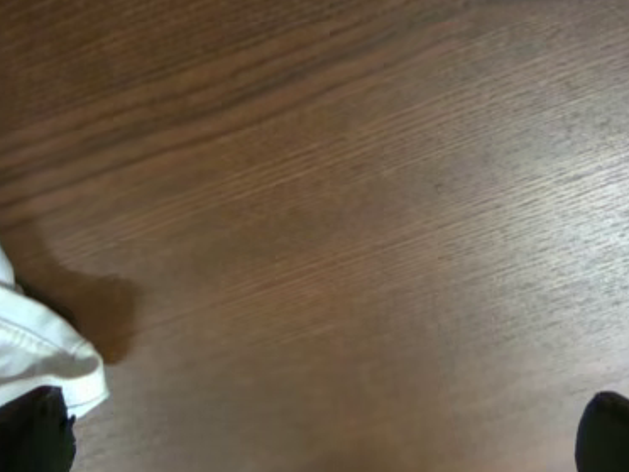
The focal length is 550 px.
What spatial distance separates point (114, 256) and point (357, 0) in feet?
0.485

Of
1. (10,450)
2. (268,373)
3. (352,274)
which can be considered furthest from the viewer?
(268,373)

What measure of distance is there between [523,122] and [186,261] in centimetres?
15.5

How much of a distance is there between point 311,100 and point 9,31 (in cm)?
11.5

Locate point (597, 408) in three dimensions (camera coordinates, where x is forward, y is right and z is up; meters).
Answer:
(0.091, 0.047, -0.029)

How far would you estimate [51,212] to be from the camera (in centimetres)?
23.2

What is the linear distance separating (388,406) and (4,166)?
8.30 inches

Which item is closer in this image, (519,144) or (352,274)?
(519,144)

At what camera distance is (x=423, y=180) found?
0.232 meters

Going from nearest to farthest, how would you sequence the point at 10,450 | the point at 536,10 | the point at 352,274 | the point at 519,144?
the point at 10,450 < the point at 536,10 < the point at 519,144 < the point at 352,274

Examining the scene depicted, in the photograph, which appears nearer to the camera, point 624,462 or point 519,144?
point 624,462

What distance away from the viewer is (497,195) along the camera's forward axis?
23.7 cm

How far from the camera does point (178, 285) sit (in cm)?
25.0

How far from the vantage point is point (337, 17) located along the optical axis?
20.3 centimetres

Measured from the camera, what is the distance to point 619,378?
284 millimetres

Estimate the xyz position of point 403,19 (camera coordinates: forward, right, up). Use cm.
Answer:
(20.4, 3.4, 8.2)

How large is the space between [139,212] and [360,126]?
100 millimetres

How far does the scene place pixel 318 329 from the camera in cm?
26.3

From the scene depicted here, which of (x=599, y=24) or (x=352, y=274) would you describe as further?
(x=352, y=274)

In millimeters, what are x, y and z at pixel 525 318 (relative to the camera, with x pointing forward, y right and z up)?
(265, 102, -40)

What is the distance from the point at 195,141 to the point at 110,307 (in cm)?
9.0

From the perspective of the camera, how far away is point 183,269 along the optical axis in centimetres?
24.7

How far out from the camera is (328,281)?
252mm
